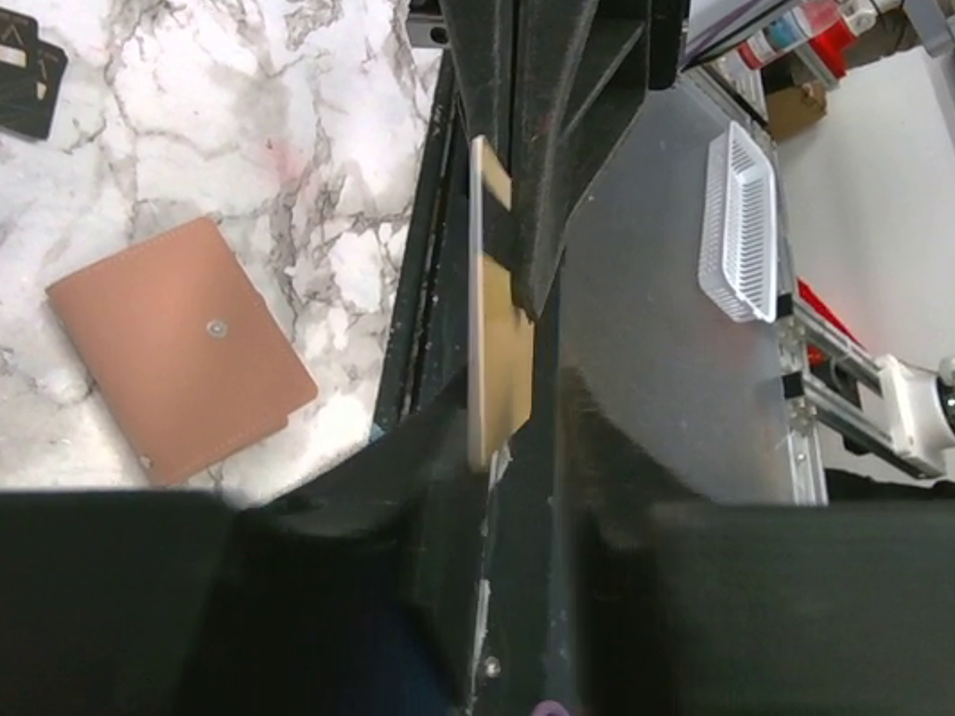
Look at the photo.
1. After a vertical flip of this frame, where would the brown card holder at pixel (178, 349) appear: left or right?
left
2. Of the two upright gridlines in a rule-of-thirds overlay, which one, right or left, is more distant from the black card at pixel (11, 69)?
right
